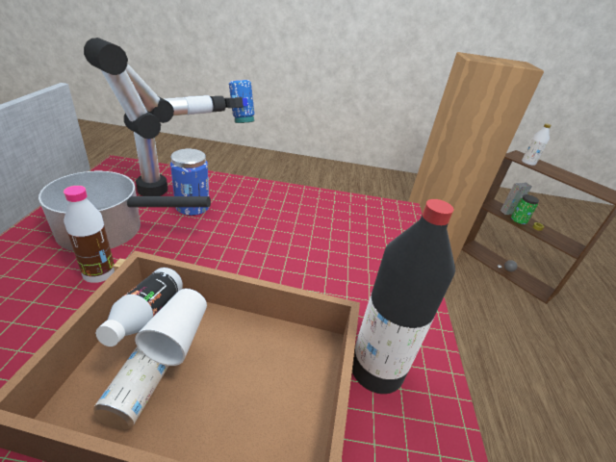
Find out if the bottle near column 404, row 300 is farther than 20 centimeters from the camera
yep

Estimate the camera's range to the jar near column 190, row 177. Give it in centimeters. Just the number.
80.4

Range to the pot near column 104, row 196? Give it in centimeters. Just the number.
83.6

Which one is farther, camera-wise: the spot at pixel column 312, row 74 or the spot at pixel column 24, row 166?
spot at pixel column 312, row 74

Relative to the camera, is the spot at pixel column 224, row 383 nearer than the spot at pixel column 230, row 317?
yep

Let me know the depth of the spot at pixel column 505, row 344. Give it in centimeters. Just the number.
167.7

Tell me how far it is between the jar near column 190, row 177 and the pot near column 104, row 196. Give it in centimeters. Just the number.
21.4

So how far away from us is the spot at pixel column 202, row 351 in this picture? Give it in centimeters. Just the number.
57.2

